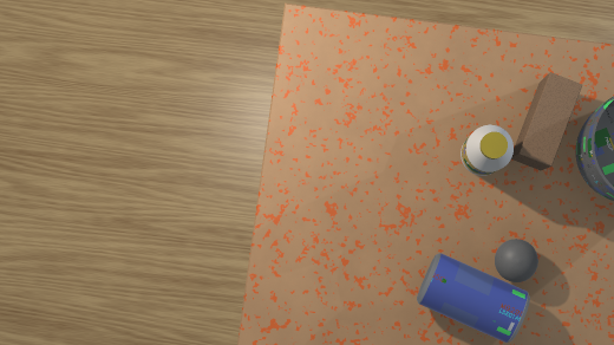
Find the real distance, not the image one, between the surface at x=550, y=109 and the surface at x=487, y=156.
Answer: 4.3 inches.
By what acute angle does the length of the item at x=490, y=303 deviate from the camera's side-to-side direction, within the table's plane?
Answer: 24 deg.
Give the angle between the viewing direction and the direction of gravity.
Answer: 5 deg.
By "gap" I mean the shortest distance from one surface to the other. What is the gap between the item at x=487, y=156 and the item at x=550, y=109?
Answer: 0.3 inches.
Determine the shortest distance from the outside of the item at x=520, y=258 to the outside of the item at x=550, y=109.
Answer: 3.5 inches.
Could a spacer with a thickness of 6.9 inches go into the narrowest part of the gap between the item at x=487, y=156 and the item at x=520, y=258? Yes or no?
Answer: No.
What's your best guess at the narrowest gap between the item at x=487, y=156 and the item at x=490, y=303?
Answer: 4.2 inches.
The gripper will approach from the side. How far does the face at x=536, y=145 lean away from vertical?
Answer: 90 deg.
